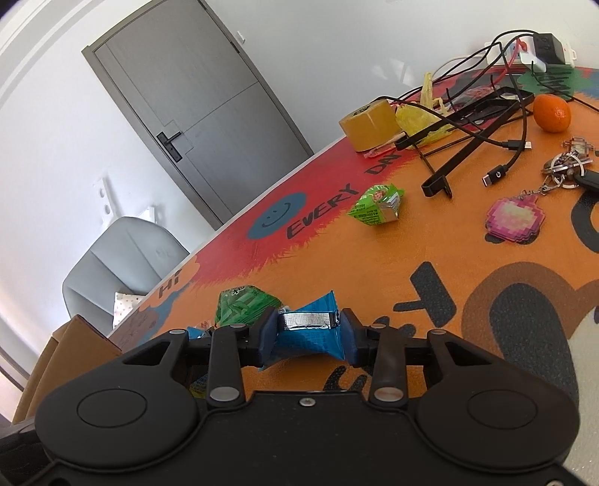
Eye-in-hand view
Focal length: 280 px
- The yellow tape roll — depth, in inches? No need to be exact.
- 13 inches
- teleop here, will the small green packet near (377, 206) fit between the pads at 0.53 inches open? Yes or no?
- No
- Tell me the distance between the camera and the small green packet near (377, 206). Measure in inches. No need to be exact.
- 8 inches
